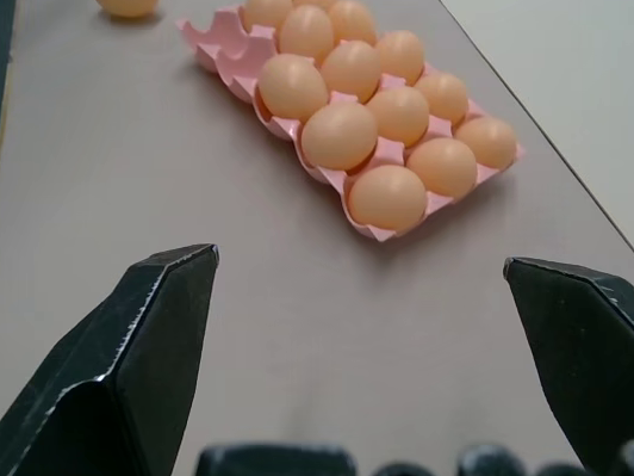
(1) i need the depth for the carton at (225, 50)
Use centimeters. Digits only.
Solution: 34.8
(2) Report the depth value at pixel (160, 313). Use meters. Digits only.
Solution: 0.069
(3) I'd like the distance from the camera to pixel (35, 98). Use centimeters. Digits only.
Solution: 31.3
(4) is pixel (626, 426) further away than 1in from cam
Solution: Yes.
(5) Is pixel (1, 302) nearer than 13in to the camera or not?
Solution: Yes.
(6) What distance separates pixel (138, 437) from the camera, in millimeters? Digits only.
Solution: 62
